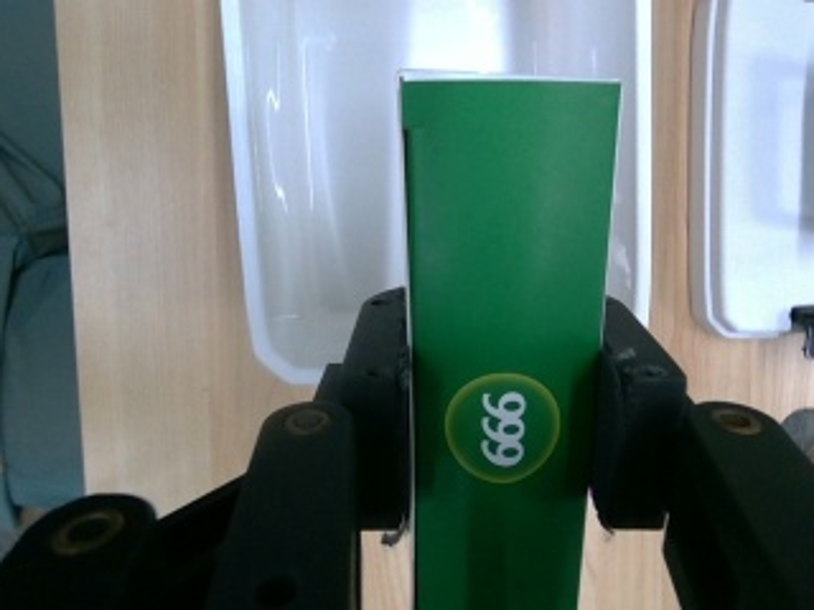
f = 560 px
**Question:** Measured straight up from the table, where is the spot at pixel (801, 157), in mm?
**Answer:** 28

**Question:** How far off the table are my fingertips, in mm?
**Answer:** 255

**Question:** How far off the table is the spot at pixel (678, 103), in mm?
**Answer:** 0

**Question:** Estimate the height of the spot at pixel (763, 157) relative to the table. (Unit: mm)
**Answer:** 27

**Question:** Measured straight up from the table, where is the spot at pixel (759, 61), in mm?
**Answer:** 27

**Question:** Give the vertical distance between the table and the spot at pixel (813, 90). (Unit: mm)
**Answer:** 28

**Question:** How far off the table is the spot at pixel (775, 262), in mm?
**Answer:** 28

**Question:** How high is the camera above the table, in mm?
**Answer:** 364

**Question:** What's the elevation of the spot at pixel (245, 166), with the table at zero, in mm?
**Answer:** 124

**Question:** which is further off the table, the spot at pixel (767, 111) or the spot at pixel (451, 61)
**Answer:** spot at pixel (767, 111)

